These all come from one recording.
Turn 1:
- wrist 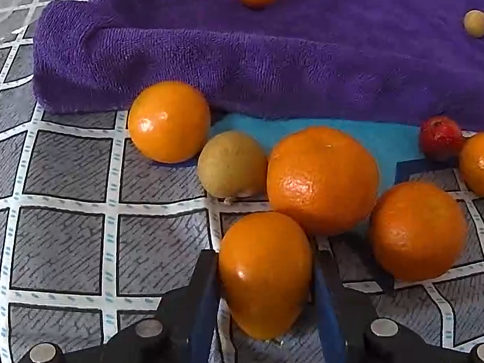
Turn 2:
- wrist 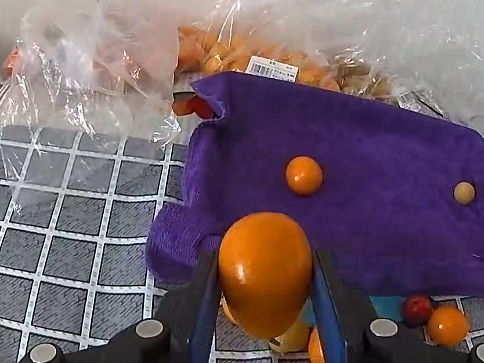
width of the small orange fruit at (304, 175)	32 mm
